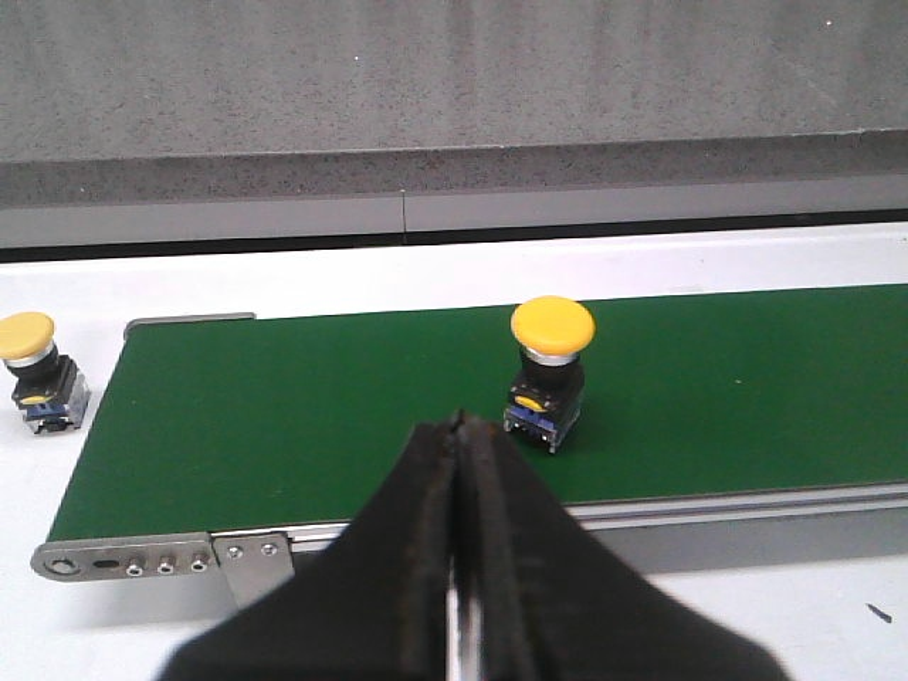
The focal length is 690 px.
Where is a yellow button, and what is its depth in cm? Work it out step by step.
Pixel: (554, 325)
Endpoints: (511, 326), (595, 326)
Size in pixels = 595 - 511 = 84 px
True size: about 3.9 cm
Distance from the camera = focal length * true size / size in pixels = 690 * 3.9 / 84 = 32.0 cm
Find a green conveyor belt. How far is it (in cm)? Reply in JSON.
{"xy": [270, 422], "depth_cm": 37.2}
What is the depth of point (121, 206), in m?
0.568
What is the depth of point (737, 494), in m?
0.338
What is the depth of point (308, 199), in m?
0.576
